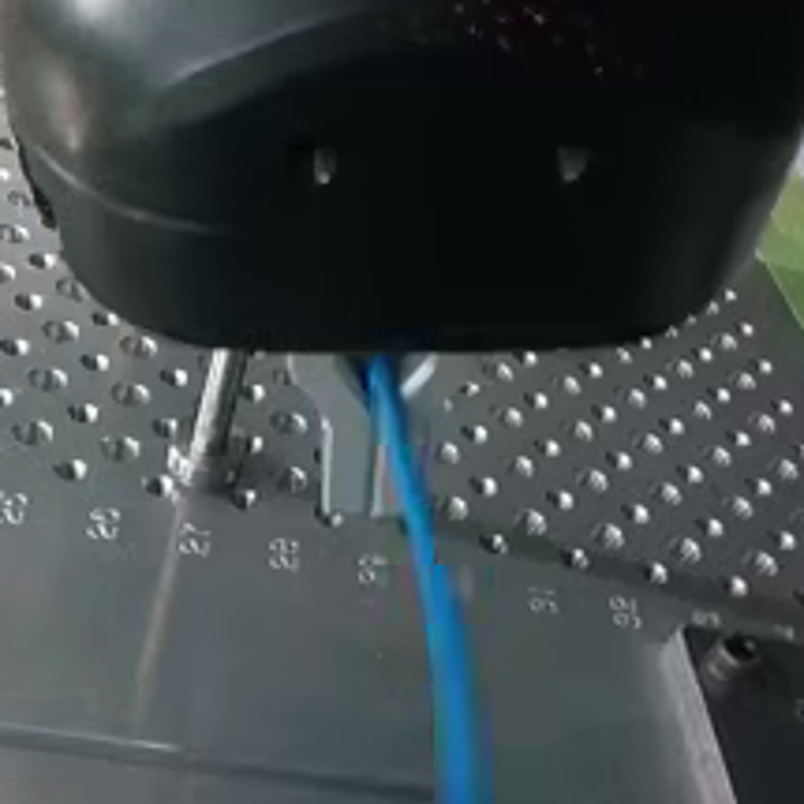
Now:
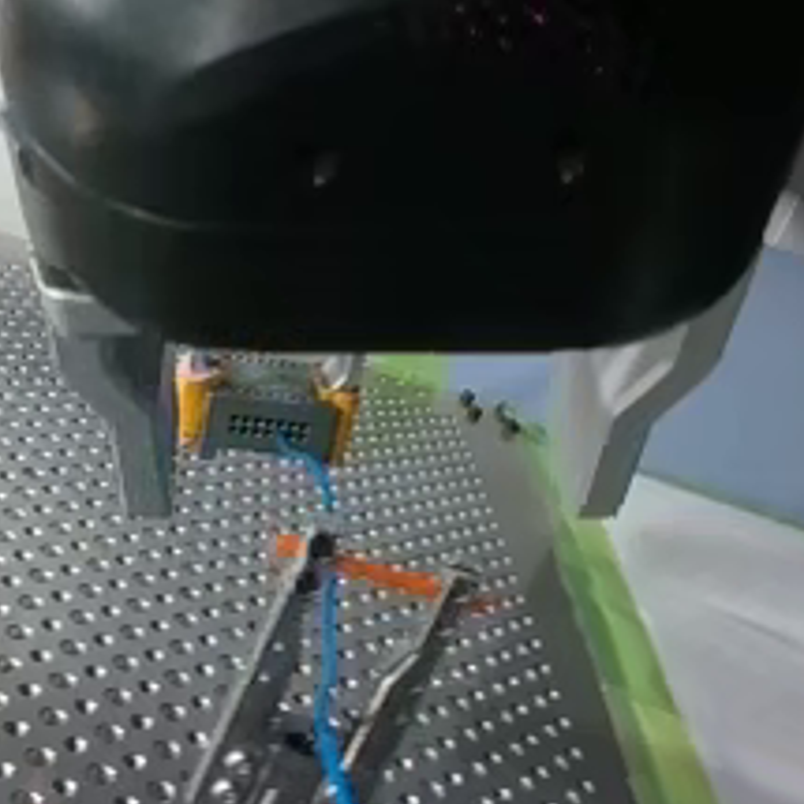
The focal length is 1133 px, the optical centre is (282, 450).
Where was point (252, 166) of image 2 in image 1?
on the gripper
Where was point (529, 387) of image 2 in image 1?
out of view
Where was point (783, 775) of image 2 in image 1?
out of view
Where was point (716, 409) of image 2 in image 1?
out of view
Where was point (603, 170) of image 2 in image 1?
on the gripper
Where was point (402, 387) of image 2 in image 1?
out of view
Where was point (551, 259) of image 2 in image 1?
on the gripper
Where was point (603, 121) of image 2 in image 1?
on the gripper
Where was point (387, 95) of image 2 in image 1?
on the gripper
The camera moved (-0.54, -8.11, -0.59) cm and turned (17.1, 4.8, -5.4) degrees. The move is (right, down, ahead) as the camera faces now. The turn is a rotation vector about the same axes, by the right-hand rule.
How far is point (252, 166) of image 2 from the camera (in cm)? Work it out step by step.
Same point in image 1: it moves with the camera, so can't triangulate
Estimated depth ~ 7.8 cm
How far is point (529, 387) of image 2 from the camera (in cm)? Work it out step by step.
Same point in image 1: out of view, so can't triangulate
Estimated depth ~ 94.5 cm
